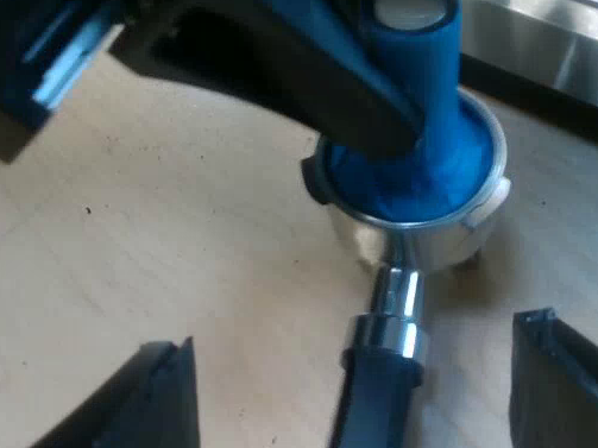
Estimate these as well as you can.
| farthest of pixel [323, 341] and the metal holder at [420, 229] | pixel [323, 341] |
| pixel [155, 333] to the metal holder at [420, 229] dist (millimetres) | 117 |
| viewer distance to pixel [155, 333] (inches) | 10.9 |
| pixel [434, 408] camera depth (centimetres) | 24.0 |
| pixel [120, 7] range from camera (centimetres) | 15.3 |
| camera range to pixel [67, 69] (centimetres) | 13.8 |
